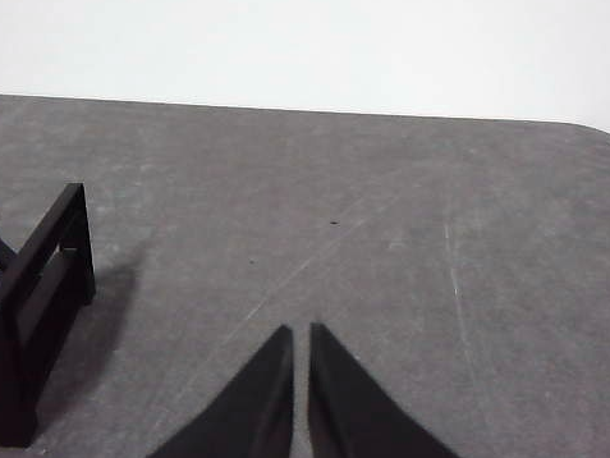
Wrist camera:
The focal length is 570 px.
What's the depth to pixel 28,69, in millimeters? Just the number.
698
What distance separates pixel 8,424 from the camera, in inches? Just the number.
10.3
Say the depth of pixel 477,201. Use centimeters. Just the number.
53.7
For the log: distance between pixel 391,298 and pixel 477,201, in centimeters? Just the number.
19.1
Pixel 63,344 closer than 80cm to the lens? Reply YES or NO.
YES
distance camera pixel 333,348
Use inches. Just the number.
4.3
